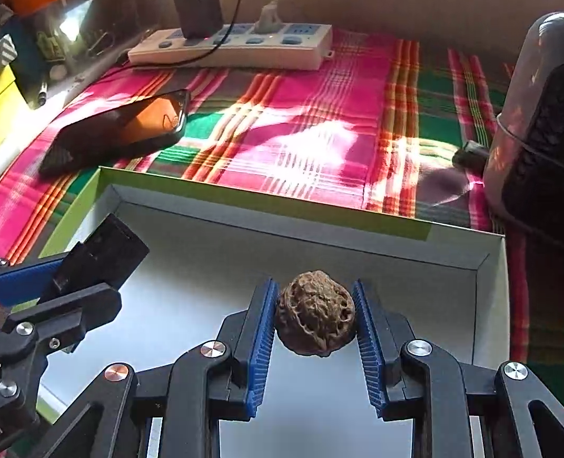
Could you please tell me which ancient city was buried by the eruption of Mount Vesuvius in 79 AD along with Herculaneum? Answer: Pompeii
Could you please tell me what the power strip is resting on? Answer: The plaid tablecloth
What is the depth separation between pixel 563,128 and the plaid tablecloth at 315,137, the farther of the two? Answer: Approx. 129 mm.
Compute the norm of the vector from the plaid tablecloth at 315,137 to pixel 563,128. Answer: Approx. 168 mm.
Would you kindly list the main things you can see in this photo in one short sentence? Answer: I can see a robot gripper with a wrinkled brown ball, a shallow white box with a green edge, a phone, a power strip and a plaid cloth.
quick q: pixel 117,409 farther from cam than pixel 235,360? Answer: No.
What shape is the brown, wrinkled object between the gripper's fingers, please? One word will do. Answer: Round
